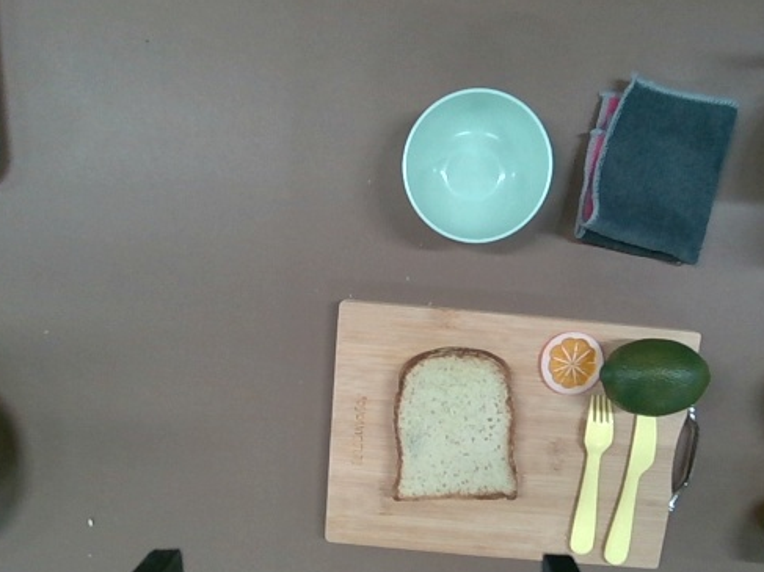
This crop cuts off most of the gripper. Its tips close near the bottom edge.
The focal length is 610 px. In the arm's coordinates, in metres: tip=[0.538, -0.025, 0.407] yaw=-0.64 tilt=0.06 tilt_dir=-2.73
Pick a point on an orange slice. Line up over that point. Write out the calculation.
Orange slice: pixel (570, 356)
Where the gripper would land: (405, 339)
Gap right in the picture ≈ 0.151 m
Gap up in the picture ≈ -0.016 m
Picture right, in the arm's axes = (cos(yaw), sin(yaw)) = (cos(-0.64), sin(-0.64)) = (0.802, -0.597)
Picture up, in the arm's axes = (-sin(yaw), cos(yaw)) = (0.597, 0.802)
Move = gap right × picture right + gap up × picture up = 0.151 × (0.802, -0.597) + (-0.016) × (0.597, 0.802) = (0.112, -0.103) m
Goal = tip + move = (0.538, -0.025) + (0.112, -0.103) = (0.650, -0.128) m
Length of the move = √(0.112² + (-0.103)²) = 0.152 m
Lined up before moving (within 0.02 m)? 0.152 ≥ 0.02, so no
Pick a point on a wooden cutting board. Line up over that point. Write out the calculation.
Wooden cutting board: pixel (382, 336)
Where the gripper would land: (405, 339)
Gap right in the picture ≈ -0.021 m
Gap up in the picture ≈ 0.003 m
Picture right, in the arm's axes = (cos(yaw), sin(yaw)) = (cos(-0.64), sin(-0.64)) = (0.802, -0.597)
Picture up, in the arm's axes = (-sin(yaw), cos(yaw)) = (0.597, 0.802)
Move = gap right × picture right + gap up × picture up = -0.021 × (0.802, -0.597) + 0.003 × (0.597, 0.802) = (-0.015, 0.015) m
Goal = tip + move = (0.538, -0.025) + (-0.015, 0.015) = (0.523, -0.010) m
Length of the move = √((-0.015)² + 0.015²) = 0.021 m
Lined up before moving (within 0.02 m)? 0.021 ≥ 0.02, so no
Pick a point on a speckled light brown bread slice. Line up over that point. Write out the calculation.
Speckled light brown bread slice: pixel (455, 395)
Where the gripper would land: (405, 339)
Gap right in the picture ≈ 0.045 m
Gap up in the picture ≈ -0.047 m
Picture right, in the arm's axes = (cos(yaw), sin(yaw)) = (cos(-0.64), sin(-0.64)) = (0.802, -0.597)
Picture up, in the arm's axes = (-sin(yaw), cos(yaw)) = (0.597, 0.802)
Move = gap right × picture right + gap up × picture up = 0.045 × (0.802, -0.597) + (-0.047) × (0.597, 0.802) = (0.008, -0.065) m
Goal = tip + move = (0.538, -0.025) + (0.008, -0.065) = (0.546, -0.090) m
Length of the move = √(0.008² + (-0.065)²) = 0.065 m
Lined up before moving (within 0.02 m)? 0.065 ≥ 0.02, so no
